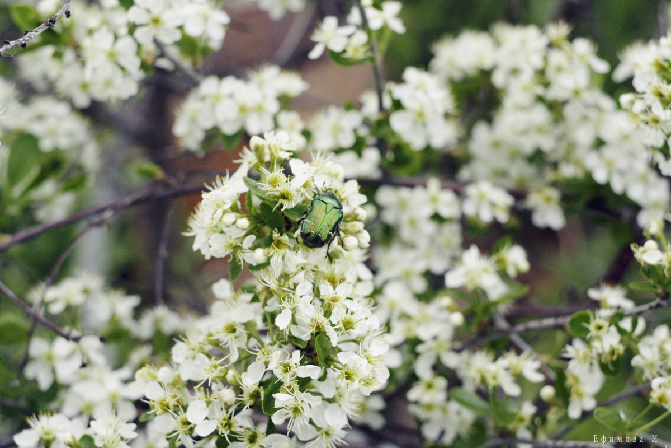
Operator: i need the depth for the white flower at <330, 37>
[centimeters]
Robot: 25.2
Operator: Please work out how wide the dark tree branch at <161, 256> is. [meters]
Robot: 0.004
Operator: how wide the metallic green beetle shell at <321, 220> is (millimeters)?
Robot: 11
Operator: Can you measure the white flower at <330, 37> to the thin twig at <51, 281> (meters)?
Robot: 0.135
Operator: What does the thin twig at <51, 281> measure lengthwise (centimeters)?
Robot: 6.4
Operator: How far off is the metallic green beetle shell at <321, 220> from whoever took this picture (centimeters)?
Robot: 19.3
